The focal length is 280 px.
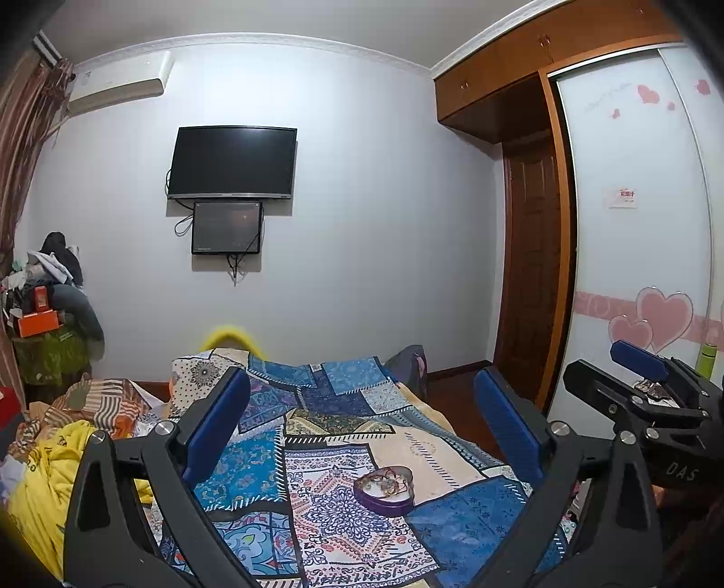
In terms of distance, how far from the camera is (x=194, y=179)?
1.231 meters

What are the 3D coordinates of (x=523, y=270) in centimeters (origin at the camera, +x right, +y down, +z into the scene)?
(126.3, -16.8, 192.8)

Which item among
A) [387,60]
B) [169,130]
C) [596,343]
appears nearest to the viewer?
[596,343]

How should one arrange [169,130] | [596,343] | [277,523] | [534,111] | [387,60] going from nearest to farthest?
[277,523]
[596,343]
[169,130]
[534,111]
[387,60]

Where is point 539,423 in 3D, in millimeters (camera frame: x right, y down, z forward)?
(60, 45, 73)

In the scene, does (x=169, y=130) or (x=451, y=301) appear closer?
(x=169, y=130)

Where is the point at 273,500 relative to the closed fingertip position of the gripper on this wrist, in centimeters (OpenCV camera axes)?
(-13.6, 28.1, 18.8)

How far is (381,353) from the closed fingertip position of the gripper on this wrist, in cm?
180.0

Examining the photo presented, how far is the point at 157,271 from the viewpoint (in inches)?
50.15

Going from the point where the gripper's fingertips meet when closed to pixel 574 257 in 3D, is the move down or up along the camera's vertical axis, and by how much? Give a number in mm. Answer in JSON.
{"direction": "up", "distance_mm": 191}

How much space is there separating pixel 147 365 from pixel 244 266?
899 mm

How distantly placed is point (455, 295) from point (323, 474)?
1.860 metres

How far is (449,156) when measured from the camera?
1.902 m

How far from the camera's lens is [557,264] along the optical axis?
5.276 ft

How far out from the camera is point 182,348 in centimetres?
137.7

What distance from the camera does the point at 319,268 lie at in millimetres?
1645

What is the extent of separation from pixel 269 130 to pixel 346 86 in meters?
0.670

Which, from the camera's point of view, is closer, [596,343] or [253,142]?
[596,343]

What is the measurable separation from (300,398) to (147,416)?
52.1 cm

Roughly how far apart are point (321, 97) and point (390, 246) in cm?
111.6

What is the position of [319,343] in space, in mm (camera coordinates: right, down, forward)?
(-270, 325, 1701)

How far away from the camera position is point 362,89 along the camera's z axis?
1.576 m

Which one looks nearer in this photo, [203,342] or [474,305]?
[203,342]

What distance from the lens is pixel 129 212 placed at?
1.152 meters

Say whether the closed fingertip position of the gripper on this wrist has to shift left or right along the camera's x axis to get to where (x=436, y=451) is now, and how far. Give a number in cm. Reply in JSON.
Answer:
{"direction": "right", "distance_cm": 15.0}

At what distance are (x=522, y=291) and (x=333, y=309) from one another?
1465mm

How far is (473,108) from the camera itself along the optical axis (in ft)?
4.938
